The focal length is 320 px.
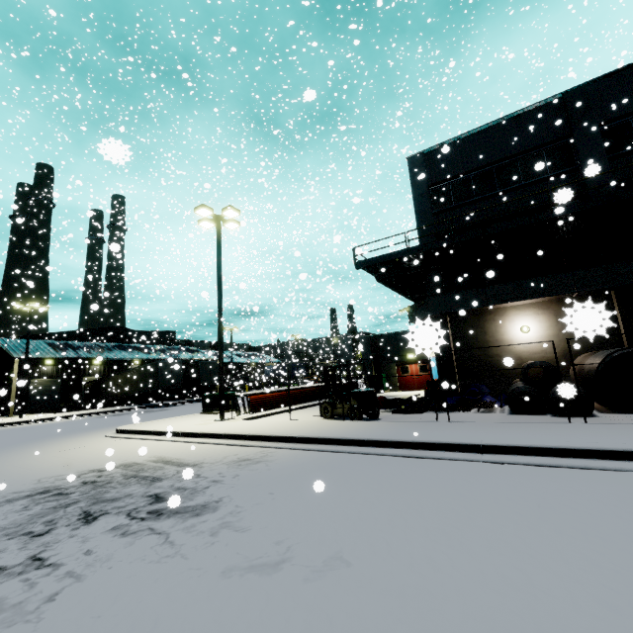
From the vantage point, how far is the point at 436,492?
193 inches

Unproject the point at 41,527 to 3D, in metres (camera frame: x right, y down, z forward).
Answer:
(-4.07, 3.12, 4.68)

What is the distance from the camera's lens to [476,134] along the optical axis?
18.4 metres

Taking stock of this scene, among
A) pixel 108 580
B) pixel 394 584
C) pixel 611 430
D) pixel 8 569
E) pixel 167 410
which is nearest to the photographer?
pixel 394 584

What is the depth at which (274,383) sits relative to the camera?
7400 cm

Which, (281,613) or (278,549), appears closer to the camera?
(281,613)

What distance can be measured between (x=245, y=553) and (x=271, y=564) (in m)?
0.41

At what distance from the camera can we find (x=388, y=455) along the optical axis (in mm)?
7180

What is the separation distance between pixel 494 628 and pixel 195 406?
2941 cm

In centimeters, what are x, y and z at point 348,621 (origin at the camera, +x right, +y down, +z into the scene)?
(25, 237, 246)

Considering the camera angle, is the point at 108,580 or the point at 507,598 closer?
the point at 507,598

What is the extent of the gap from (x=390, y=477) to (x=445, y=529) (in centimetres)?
206

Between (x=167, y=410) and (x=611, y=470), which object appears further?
(x=167, y=410)

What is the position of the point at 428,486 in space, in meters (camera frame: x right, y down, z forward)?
(1.83, 2.77, 5.16)

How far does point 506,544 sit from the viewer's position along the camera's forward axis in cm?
335

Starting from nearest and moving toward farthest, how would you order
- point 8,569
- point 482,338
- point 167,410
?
point 8,569 < point 482,338 < point 167,410

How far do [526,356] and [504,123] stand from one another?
12897mm

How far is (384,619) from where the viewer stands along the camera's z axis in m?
2.44

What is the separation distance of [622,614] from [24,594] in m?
5.22

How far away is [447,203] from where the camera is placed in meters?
18.9

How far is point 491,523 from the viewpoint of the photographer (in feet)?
12.4

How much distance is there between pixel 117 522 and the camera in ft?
15.2

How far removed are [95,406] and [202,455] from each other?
3658cm
